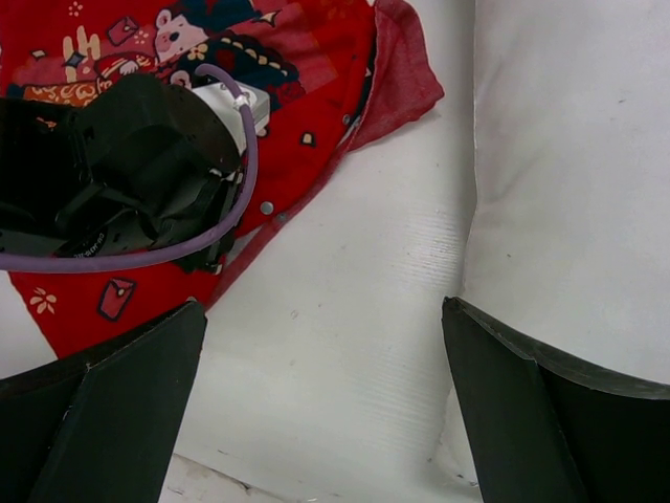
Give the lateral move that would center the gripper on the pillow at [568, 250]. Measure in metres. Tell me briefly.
0.14 m right to line up with the pillow at [568, 250].

